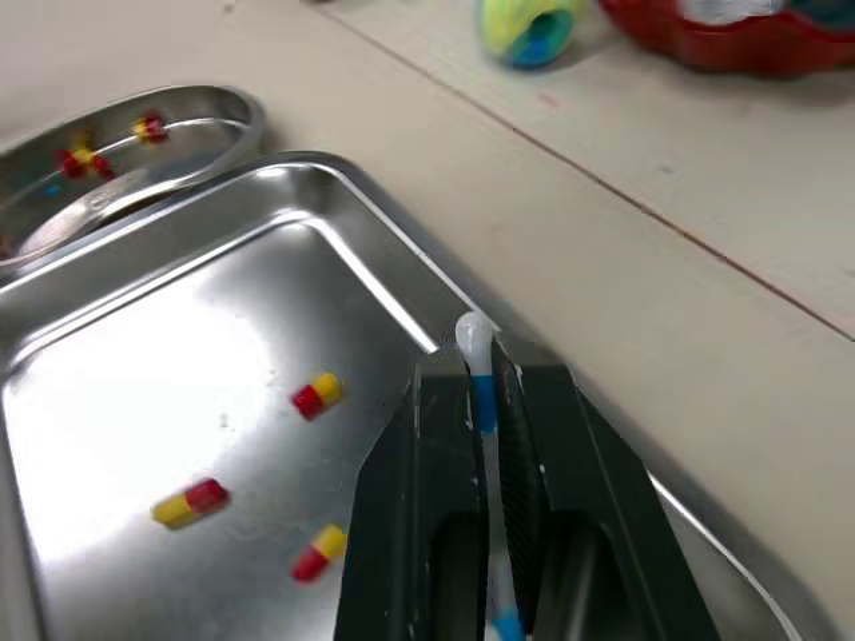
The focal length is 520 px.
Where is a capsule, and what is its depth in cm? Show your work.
Pixel: (206, 497)
Edges: (159, 521), (224, 489)
Span in the image = √((224 − 159)² + (521 − 489)²) = 72 px
Physical span ≈ 2.3 cm
Distance from the camera = focal length × physical span ÷ span in the image = 520 × 2.3 ÷ 72 = 16.6 cm
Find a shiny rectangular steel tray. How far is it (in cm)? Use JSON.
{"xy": [162, 339], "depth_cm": 22.7}
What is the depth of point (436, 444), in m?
0.07
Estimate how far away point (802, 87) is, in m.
0.29
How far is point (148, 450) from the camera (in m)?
0.19
